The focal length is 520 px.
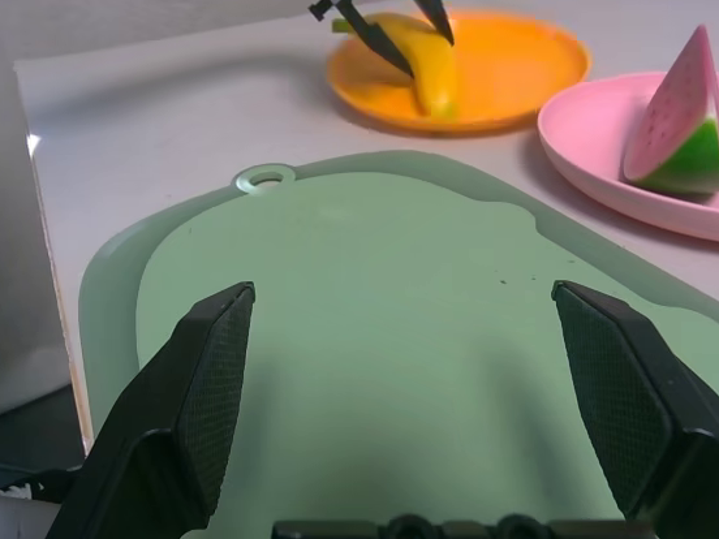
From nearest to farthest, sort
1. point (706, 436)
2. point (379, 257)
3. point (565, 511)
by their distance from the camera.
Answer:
point (706, 436) → point (565, 511) → point (379, 257)

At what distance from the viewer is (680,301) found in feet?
0.61

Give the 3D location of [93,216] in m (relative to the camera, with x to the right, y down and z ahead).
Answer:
(-0.144, -0.028, 0.276)

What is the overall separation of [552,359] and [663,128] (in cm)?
13.8

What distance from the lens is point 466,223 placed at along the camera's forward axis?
0.783ft

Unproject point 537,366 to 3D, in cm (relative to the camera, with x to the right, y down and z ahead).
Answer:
(5.9, 3.2, 17.1)

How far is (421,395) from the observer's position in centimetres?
16.6

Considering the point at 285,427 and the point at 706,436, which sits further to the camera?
the point at 285,427

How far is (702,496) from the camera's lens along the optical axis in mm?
73

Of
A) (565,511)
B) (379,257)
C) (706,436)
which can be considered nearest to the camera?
(706,436)

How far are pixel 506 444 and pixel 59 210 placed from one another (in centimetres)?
26.3

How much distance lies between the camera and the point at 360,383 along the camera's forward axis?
172mm

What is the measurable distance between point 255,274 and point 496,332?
0.10 m

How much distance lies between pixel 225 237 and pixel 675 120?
0.695 ft

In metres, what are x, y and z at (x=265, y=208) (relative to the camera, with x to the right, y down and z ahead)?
(-0.048, -0.031, 0.260)

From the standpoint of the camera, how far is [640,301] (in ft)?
0.61

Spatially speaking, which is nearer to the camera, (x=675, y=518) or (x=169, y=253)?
(x=675, y=518)

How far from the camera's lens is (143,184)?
0.30 meters

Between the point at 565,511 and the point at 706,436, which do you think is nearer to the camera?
the point at 706,436

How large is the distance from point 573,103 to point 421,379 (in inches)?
8.71

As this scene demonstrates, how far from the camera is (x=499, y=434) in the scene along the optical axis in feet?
0.50

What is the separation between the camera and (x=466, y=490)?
13.9cm

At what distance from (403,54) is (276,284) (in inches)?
8.86
